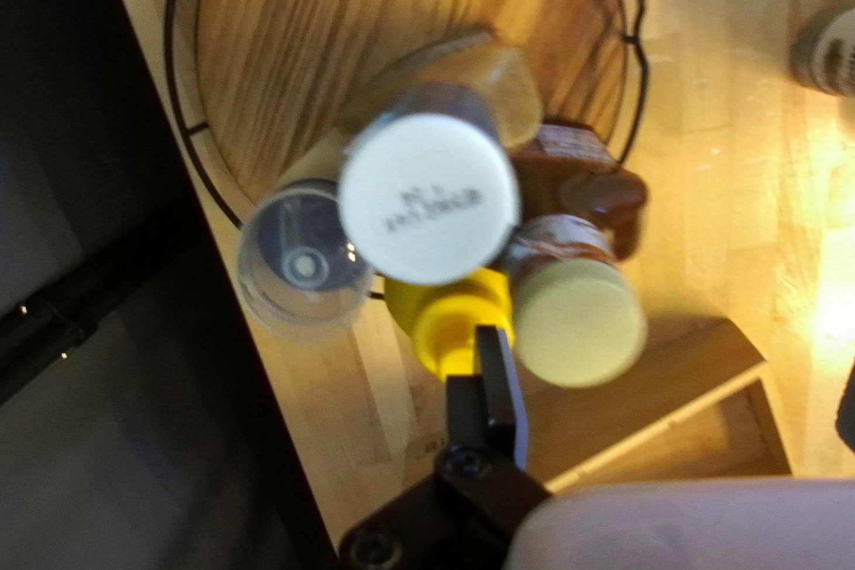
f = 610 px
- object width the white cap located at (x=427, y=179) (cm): 4.1
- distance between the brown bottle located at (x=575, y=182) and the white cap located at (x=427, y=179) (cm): 10.4
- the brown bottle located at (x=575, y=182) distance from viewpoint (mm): 227
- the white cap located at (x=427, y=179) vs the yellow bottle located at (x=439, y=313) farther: yellow bottle
